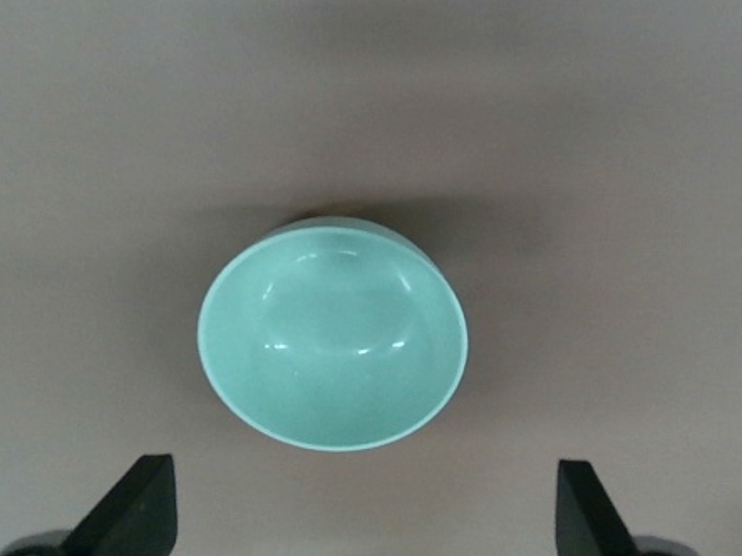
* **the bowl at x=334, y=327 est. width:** 5.3 inches
